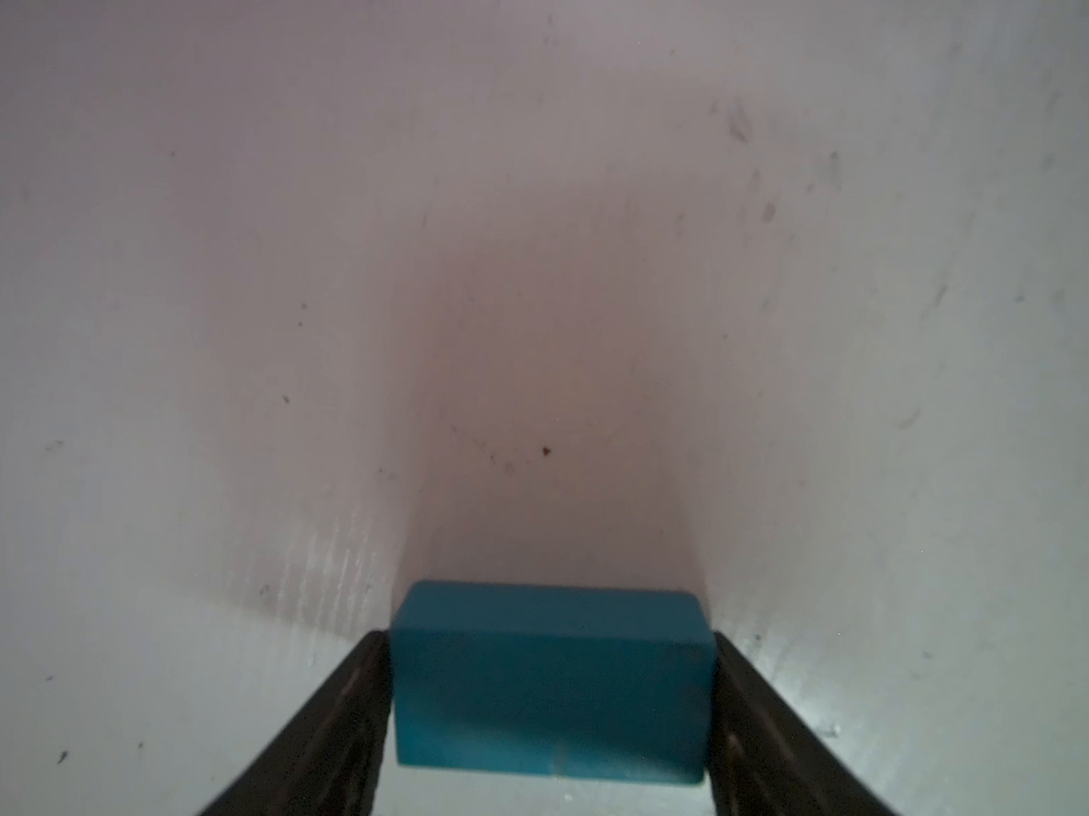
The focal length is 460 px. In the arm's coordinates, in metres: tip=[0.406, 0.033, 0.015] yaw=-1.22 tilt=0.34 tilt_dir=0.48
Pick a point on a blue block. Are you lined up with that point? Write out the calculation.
Blue block: pixel (551, 707)
Where the gripper would land: (539, 659)
Offset right in the picture ~ 0.002 m
Offset up in the picture ~ 0.000 m
Picture right, in the arm's axes = (cos(yaw), sin(yaw)) = (cos(-1.22), sin(-1.22)) = (0.344, -0.939)
Picture up, in the arm's axes = (-sin(yaw), cos(yaw)) = (0.939, 0.344)
Move = offset right * picture right + offset up * picture up = 0.002 * (0.344, -0.939) + 0.000 * (0.939, 0.344) = (0.001, -0.002) m
Target = tip + move = (0.406, 0.033) + (0.001, -0.002) = (0.407, 0.031) m
Distance to move = sqrt(0.001**2 + (-0.002)**2) = 0.002 m
Lined up (within 0.02 m)? 0.002 < 0.02, so yes
